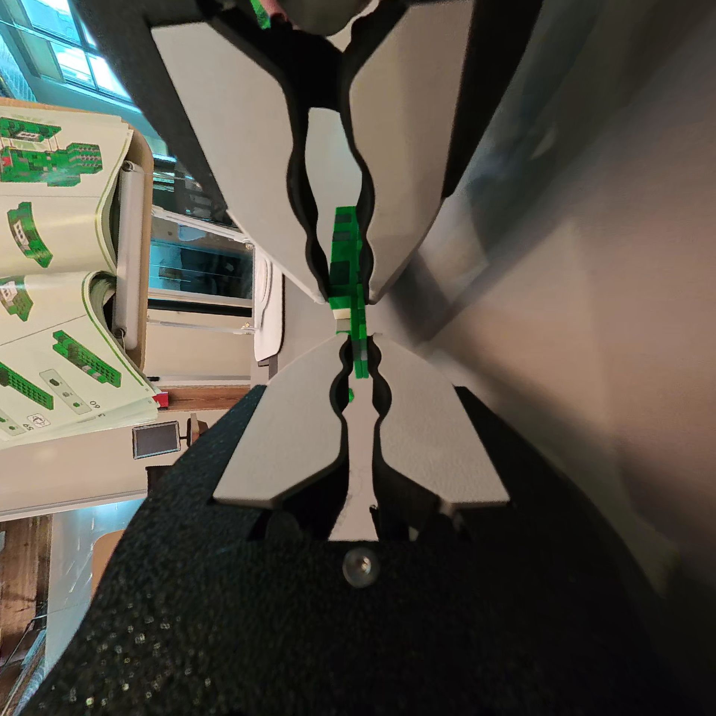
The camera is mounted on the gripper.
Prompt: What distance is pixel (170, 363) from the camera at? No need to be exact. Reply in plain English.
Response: Pixel (170, 363) lies at roughly 3.4 meters from the camera.

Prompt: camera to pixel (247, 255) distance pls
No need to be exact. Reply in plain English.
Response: In camera coordinates, pixel (247, 255) has a depth of 3.9 meters.

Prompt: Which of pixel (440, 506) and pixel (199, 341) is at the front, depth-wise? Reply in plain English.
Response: The nearer to the camera, of pixel (440, 506) and pixel (199, 341), is pixel (440, 506).

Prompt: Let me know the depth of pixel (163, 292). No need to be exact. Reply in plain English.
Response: The distance from the camera to pixel (163, 292) is 3.3 meters.

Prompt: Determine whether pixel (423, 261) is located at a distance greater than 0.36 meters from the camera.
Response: No

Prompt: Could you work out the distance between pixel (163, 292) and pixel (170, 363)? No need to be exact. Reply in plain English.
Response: The direct distance between pixel (163, 292) and pixel (170, 363) works out to 0.8 meters.

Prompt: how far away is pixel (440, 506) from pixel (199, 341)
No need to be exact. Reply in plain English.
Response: The actual distance between pixel (199, 341) and pixel (440, 506) is close to 3.9 meters.

